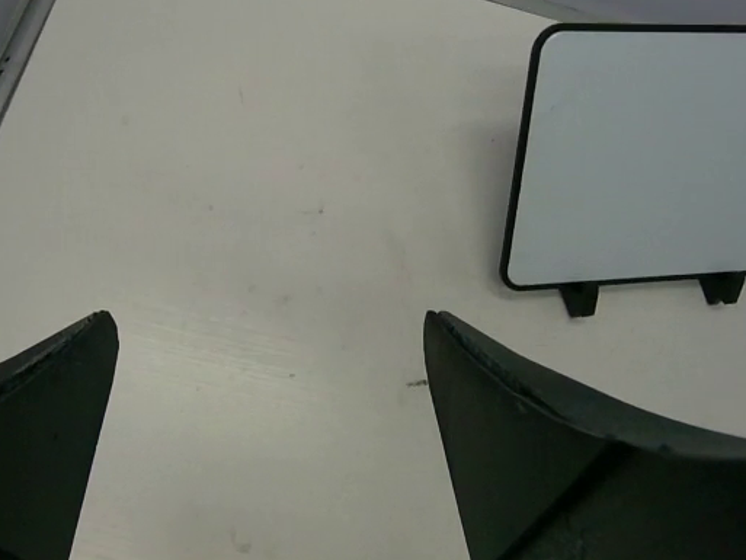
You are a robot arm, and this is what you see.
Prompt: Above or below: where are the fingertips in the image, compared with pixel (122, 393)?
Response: above

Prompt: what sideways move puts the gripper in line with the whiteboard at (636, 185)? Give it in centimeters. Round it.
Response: 28 to the right

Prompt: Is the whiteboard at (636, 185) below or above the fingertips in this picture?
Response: above

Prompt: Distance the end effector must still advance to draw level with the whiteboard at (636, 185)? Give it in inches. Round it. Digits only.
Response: 10

